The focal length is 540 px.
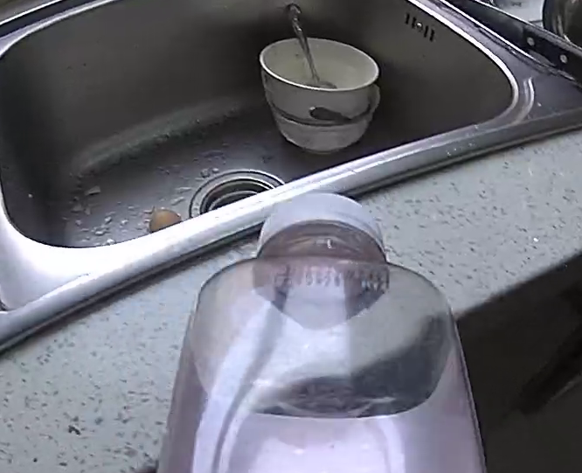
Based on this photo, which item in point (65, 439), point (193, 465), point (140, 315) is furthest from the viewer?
point (140, 315)

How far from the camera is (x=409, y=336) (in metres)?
0.103

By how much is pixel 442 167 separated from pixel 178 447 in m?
0.257

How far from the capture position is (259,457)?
85 millimetres

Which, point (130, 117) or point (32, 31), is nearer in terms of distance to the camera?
point (32, 31)

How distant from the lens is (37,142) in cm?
51.1

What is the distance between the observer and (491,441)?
3.073ft

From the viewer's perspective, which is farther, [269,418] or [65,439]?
[65,439]

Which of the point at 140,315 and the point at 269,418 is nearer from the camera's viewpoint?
the point at 269,418

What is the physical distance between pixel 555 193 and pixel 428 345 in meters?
0.243

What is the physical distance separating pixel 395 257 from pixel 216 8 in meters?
0.422

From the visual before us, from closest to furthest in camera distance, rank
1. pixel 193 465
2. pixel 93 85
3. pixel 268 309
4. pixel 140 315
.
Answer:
pixel 193 465 < pixel 268 309 < pixel 140 315 < pixel 93 85

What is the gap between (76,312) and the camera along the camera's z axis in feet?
0.784

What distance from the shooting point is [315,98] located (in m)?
0.518

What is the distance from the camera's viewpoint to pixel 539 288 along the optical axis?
0.268 m

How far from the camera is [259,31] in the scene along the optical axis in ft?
1.985

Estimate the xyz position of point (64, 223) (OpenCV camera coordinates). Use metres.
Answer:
(-0.237, -0.023, 0.531)

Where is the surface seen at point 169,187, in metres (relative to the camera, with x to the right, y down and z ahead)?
(-0.131, -0.057, 0.574)

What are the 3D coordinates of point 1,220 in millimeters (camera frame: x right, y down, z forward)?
(-171, -18, 288)

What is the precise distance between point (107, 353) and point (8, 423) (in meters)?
0.056

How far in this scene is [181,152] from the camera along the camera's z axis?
1.995 ft

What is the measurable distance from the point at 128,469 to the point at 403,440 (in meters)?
0.145

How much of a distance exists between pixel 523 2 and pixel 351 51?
20.7 centimetres
